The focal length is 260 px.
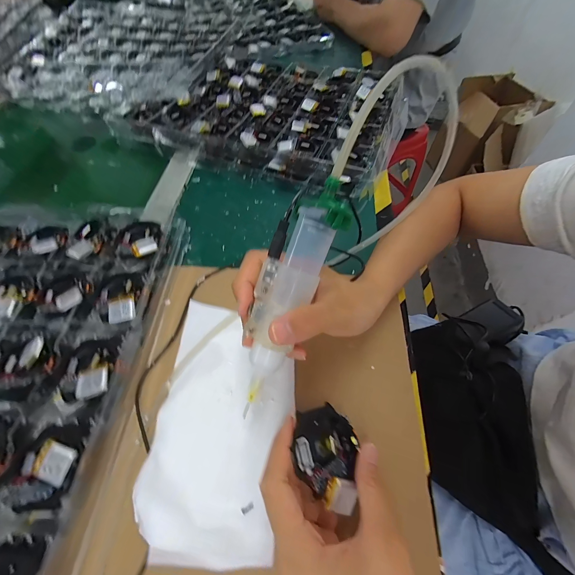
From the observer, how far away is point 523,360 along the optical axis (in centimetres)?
35.7

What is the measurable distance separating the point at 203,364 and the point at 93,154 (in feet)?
1.85

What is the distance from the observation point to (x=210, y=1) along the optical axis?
2.642 feet

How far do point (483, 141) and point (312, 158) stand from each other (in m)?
1.34

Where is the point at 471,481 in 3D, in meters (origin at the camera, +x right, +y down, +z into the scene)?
(0.211, 0.222, 0.303)

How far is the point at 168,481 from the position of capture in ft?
0.65

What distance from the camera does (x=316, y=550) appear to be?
0.451 ft

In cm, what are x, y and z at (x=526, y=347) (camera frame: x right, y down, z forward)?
(34.3, 8.6, 37.8)

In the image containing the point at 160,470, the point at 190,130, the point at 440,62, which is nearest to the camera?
the point at 160,470

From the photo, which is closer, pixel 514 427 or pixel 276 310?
pixel 276 310

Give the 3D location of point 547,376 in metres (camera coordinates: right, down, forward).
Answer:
(0.309, 0.105, 0.313)

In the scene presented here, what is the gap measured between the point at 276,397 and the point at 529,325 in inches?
36.34

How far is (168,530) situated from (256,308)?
0.17m

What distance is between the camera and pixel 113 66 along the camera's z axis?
1.657 ft

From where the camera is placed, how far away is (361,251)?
0.929 feet

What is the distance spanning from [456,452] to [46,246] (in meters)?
0.52

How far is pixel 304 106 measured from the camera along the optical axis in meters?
0.44

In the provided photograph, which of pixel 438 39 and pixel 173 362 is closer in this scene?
pixel 173 362

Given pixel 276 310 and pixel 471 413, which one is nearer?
pixel 276 310

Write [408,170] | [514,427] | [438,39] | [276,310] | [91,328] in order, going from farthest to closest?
[408,170]
[438,39]
[514,427]
[91,328]
[276,310]

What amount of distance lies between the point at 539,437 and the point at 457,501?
0.13 meters

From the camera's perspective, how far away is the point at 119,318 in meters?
0.24

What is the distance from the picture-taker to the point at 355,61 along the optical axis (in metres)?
0.63
